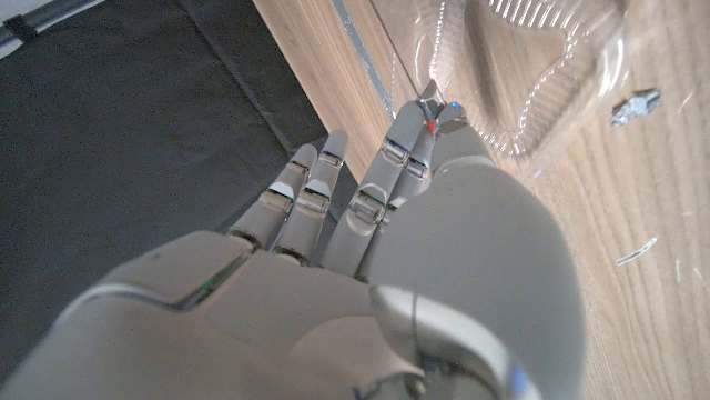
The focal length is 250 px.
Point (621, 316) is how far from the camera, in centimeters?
It's roughly 21.9 cm from the lens.
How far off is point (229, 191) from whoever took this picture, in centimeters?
That's 49.8 cm.
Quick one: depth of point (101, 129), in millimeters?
Close to 422 mm.
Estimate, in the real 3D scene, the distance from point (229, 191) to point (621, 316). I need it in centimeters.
I'd say 58.2 cm.
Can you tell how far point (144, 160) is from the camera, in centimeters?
About 44.6 cm.
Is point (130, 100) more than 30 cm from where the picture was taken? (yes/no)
Yes
